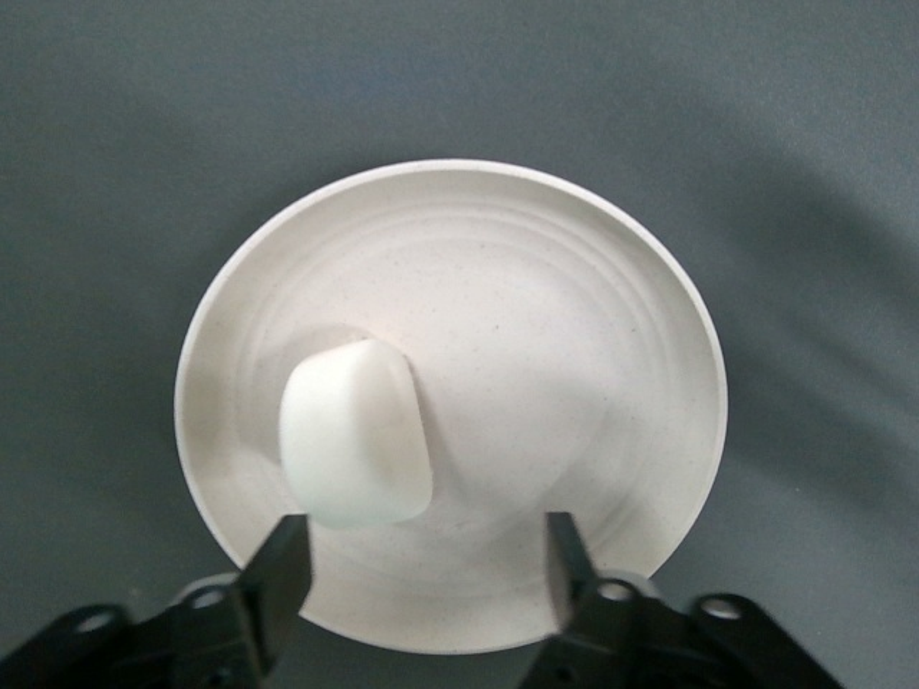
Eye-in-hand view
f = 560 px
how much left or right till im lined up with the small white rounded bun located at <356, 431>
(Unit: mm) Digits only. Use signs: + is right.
-25

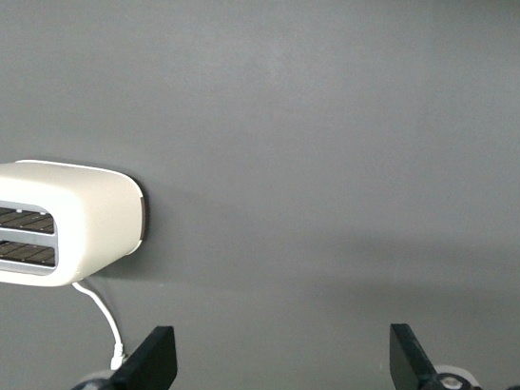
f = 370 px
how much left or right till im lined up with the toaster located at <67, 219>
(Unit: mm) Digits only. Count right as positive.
-271

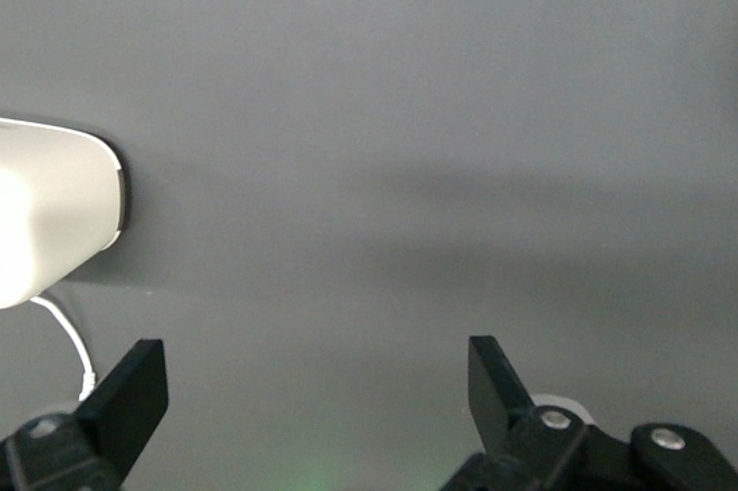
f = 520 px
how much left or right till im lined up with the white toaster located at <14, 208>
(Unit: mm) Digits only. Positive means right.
-258

